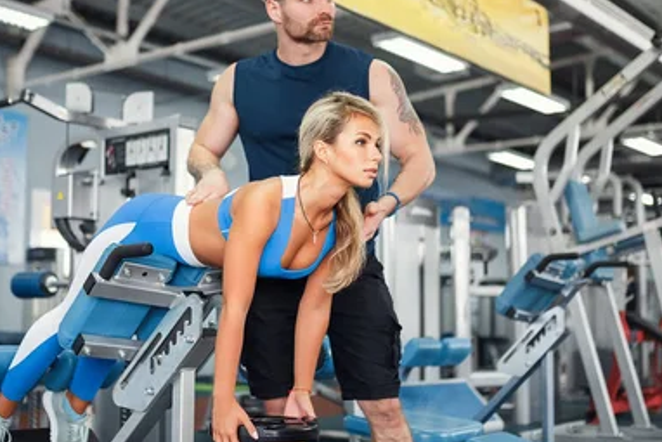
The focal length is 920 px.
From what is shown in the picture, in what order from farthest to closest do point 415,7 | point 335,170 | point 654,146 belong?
point 654,146
point 415,7
point 335,170

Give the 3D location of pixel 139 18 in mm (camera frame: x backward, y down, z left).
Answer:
(-9068, -1996, 1885)

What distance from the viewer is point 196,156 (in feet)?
7.99

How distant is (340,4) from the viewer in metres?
4.48

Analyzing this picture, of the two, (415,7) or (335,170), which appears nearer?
(335,170)

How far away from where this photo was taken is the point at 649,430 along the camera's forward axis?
17.9 feet

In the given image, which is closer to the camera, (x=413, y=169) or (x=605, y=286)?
(x=413, y=169)

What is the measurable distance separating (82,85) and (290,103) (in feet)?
7.61

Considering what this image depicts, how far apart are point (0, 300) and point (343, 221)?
710cm

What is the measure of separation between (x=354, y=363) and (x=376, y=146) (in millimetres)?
543

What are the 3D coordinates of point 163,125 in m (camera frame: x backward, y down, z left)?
(-4.09, -0.42, 0.74)

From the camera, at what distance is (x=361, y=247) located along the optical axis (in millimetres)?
2155

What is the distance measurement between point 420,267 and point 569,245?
4.92 feet

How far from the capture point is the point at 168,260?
234 cm

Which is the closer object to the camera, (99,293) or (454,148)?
(99,293)

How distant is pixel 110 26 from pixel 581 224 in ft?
18.5

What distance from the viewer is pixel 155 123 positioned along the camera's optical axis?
411 cm

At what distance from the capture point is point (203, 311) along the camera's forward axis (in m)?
2.24

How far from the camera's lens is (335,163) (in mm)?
2086

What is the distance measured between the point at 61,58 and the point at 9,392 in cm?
733

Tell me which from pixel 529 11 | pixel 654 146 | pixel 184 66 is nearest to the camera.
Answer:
pixel 529 11

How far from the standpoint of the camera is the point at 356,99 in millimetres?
2160

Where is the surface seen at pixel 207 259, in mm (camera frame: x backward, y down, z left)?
(-2245, 93, 303)
